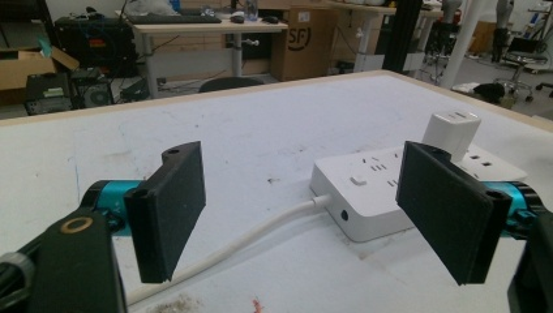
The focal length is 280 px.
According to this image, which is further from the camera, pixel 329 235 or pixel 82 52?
pixel 82 52

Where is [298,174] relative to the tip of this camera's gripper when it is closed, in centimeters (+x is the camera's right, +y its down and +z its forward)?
(1.4, 1.2, 20.2)

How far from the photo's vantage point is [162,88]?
2.35 m

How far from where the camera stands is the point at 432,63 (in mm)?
3063

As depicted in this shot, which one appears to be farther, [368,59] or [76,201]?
[368,59]

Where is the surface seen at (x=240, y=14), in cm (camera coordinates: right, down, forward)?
(-19.9, -77.9, 155.3)

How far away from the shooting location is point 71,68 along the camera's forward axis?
2016mm

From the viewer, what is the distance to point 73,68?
6.722 feet

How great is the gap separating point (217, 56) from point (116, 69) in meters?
1.08

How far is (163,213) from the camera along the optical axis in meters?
0.07

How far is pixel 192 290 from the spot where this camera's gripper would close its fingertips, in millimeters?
132

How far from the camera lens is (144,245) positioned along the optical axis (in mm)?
72

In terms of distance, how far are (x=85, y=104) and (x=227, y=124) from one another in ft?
4.56

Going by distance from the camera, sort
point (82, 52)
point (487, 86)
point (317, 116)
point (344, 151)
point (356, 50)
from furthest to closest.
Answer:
1. point (356, 50)
2. point (82, 52)
3. point (487, 86)
4. point (317, 116)
5. point (344, 151)

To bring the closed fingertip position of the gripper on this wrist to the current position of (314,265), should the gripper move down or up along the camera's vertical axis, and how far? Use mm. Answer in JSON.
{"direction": "down", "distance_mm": 75}

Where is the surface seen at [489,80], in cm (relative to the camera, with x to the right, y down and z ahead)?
(223.6, -80.1, 294.8)

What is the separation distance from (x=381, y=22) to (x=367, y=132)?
7.356 feet

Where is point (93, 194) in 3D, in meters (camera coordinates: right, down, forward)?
(-0.051, 0.011, 0.078)

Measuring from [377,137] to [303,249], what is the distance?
0.786 ft

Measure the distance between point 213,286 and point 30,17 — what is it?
2.99 meters

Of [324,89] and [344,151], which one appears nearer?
[344,151]

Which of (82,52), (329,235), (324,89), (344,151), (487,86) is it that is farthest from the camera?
(82,52)

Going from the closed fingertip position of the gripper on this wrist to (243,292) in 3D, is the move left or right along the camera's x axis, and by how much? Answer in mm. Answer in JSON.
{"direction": "left", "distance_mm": 33}

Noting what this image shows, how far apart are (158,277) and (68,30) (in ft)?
9.07

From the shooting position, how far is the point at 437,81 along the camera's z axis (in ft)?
8.98

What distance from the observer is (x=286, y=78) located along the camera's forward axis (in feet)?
8.90

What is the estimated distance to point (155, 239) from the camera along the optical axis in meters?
0.07
